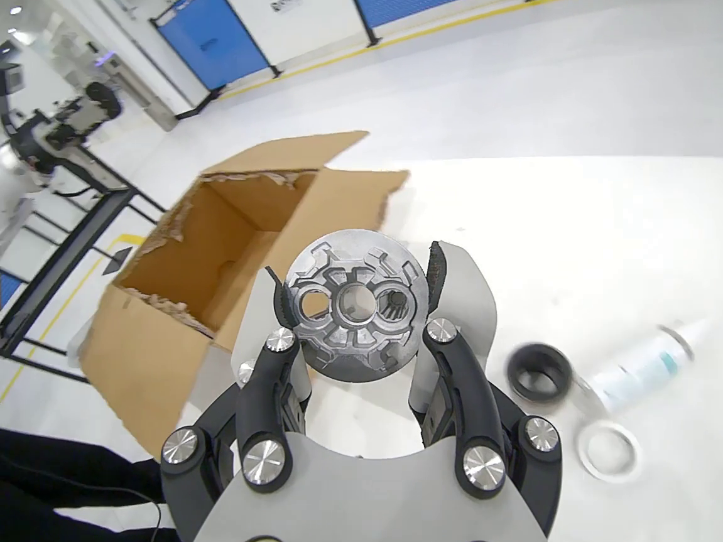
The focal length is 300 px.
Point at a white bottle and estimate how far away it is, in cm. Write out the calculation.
Position in the image: (643, 368)
Endpoints: (637, 343), (664, 384)
Apparent size = √((664 - 637)² + (384 - 343)²) = 49 px
Actual size ≈ 3.9 cm
Distance from the camera = focal length · actual size / apparent size = 300 · 3.9 / 49 = 23.9 cm
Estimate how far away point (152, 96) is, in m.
3.79
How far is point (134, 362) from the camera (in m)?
0.33
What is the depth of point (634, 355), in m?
0.25
